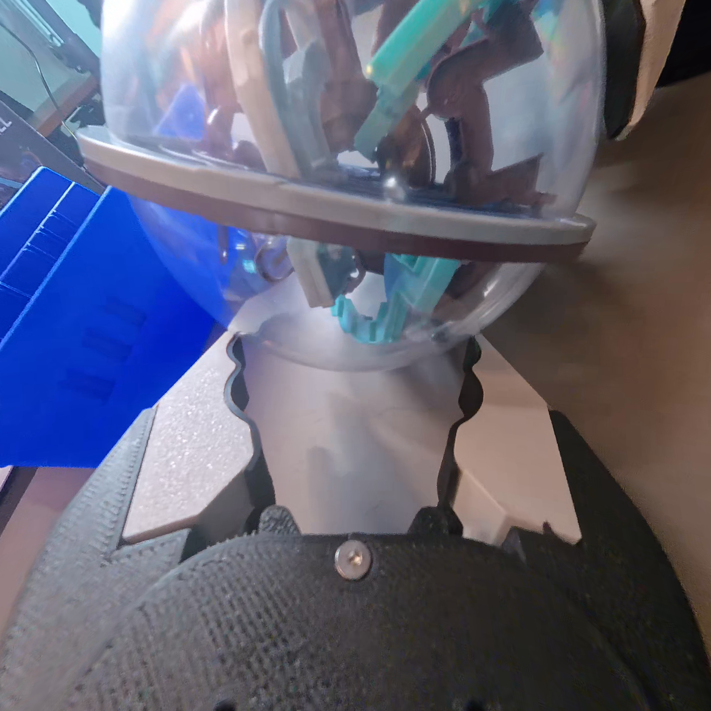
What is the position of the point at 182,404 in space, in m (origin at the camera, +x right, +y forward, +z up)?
(-0.050, 0.087, -0.014)

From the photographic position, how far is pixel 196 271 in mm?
94

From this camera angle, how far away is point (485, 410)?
86 mm

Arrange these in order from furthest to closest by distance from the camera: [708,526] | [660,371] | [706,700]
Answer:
1. [660,371]
2. [708,526]
3. [706,700]

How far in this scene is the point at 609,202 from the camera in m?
0.161

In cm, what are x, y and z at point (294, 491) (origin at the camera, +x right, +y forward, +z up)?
(-3.3, 15.9, -7.3)

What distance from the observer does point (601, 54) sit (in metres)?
0.065

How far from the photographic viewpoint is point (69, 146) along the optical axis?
57.59 inches

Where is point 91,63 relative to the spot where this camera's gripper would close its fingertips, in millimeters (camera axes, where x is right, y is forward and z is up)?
(-450, 356, 484)

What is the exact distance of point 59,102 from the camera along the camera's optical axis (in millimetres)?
1344

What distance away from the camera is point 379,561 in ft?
0.164

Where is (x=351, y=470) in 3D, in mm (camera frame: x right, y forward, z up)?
(-2, 153, -59)

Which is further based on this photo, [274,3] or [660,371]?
[660,371]

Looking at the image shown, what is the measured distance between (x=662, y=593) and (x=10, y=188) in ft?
1.714

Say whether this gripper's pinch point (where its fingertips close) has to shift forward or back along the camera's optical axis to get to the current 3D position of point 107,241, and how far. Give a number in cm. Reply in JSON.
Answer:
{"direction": "forward", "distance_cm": 1.9}

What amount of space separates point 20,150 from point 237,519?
0.473 meters

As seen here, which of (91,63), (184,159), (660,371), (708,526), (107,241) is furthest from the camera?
(91,63)

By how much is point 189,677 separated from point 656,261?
0.688 feet

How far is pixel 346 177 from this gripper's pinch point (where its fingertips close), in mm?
91

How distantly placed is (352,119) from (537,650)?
0.316 feet

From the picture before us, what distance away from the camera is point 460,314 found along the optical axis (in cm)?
9.3

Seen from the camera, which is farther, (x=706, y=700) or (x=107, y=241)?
(x=107, y=241)

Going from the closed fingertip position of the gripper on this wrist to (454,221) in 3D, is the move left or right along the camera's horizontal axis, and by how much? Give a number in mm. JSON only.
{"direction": "right", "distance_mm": 20}

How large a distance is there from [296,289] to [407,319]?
0.034 meters

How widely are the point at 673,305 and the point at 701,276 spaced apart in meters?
0.018

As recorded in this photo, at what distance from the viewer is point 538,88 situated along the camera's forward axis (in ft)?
0.199

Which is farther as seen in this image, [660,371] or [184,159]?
[660,371]
